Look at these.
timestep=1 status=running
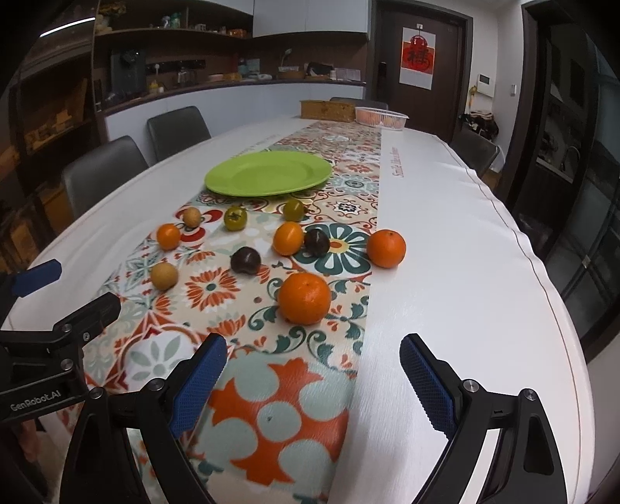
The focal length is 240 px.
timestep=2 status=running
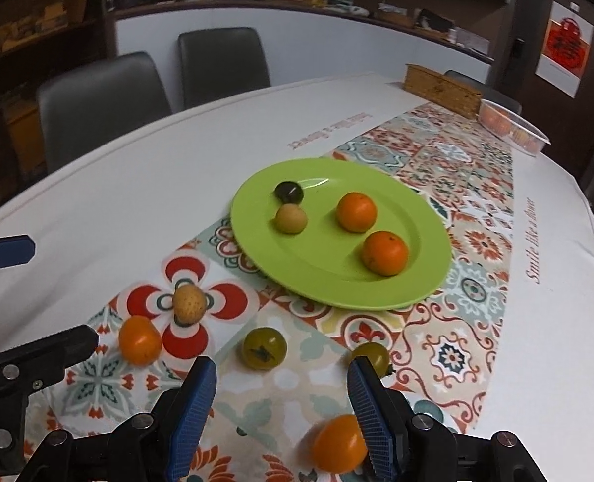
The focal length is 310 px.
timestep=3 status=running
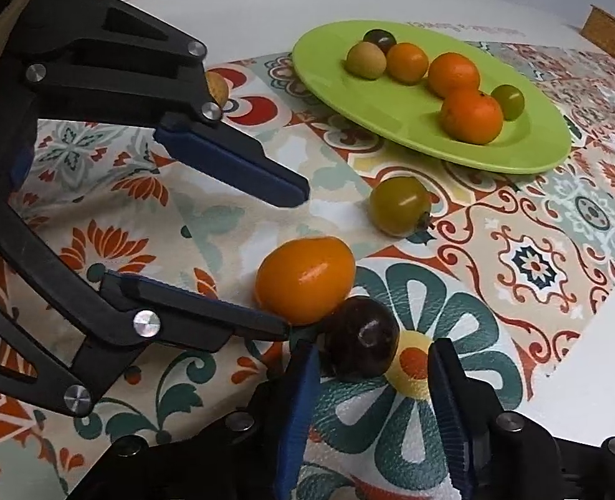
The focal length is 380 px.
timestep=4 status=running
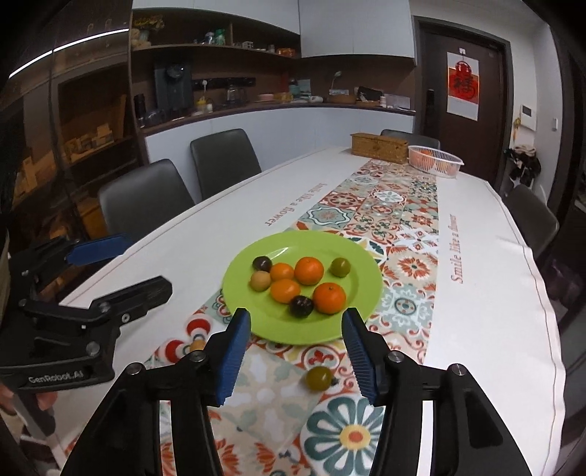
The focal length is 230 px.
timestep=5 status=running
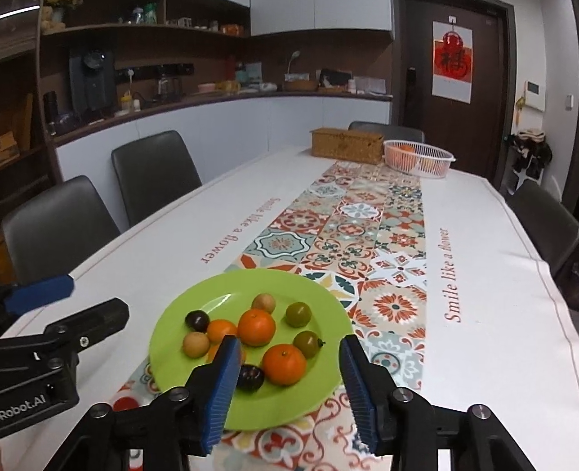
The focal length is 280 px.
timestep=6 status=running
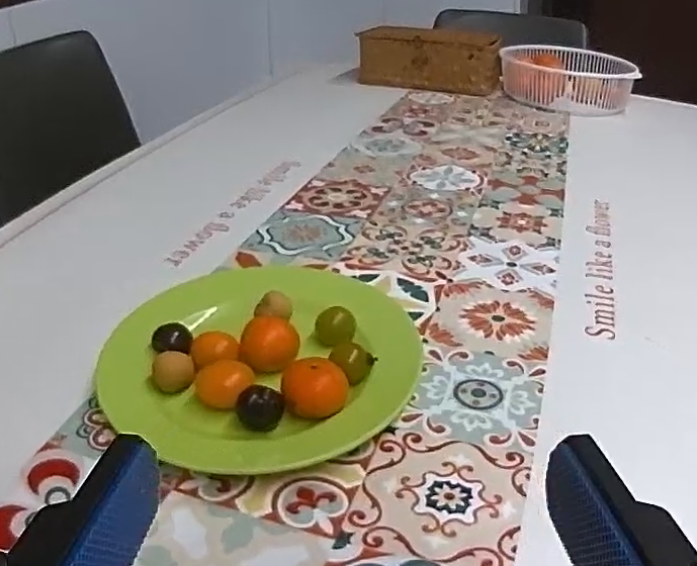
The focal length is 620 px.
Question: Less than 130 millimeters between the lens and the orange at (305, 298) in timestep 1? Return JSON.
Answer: {"answer": false}

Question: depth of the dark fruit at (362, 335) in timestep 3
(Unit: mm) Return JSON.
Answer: {"answer_mm": 118}

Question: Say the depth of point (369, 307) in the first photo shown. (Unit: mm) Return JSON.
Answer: {"answer_mm": 198}

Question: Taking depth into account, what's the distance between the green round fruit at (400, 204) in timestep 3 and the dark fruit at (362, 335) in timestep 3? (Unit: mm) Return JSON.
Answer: {"answer_mm": 66}

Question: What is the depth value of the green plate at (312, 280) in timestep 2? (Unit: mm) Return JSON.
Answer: {"answer_mm": 231}

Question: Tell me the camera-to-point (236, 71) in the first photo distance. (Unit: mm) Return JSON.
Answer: {"answer_mm": 1722}

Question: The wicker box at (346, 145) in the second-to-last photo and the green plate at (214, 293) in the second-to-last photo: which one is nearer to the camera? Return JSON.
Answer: {"answer": "green plate"}

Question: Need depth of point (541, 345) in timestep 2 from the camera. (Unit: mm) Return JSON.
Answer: {"answer_mm": 226}

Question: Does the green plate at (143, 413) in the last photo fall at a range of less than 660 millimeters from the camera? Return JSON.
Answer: {"answer": true}

